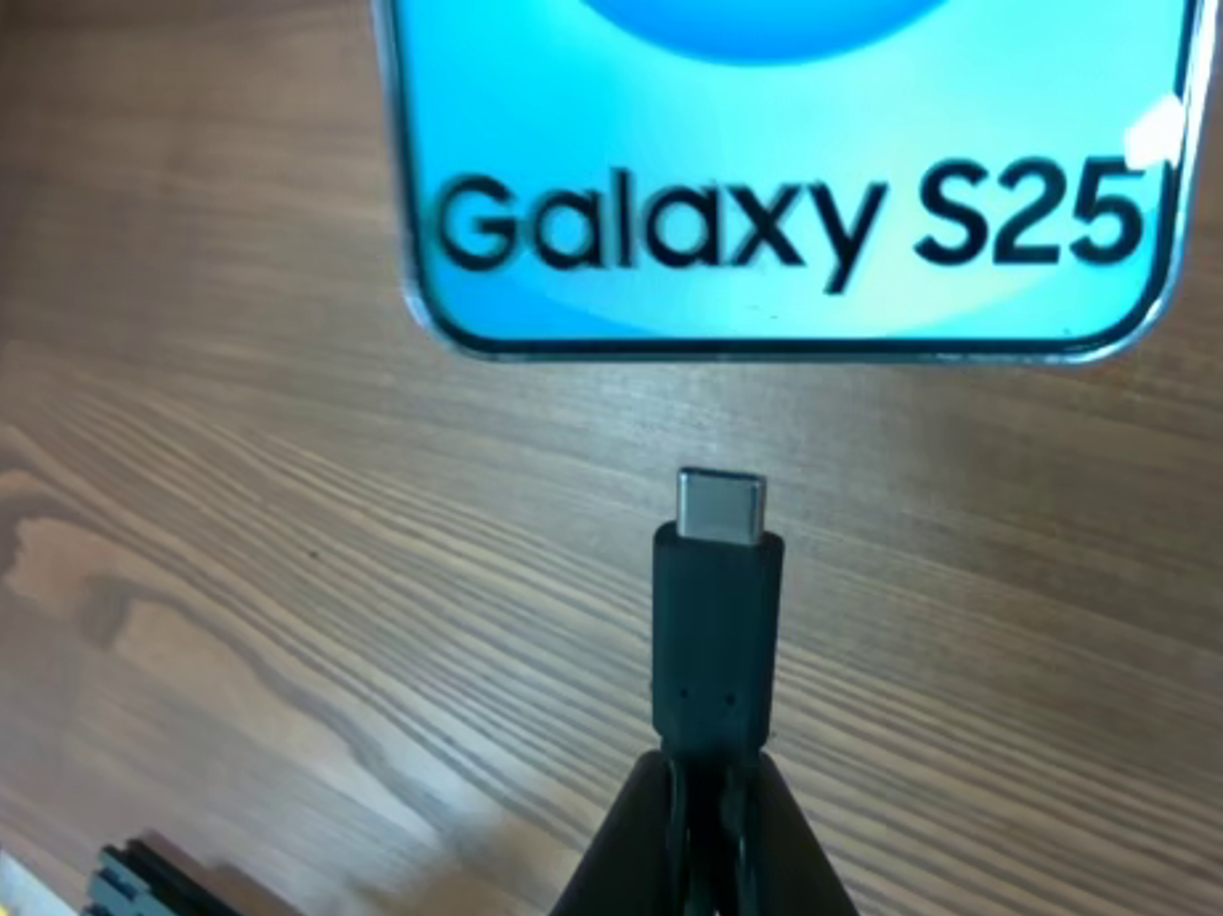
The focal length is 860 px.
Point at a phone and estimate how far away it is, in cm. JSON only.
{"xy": [720, 176], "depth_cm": 7.4}
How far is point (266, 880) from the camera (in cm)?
42.3
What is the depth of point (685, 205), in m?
0.075
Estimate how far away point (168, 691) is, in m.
0.472
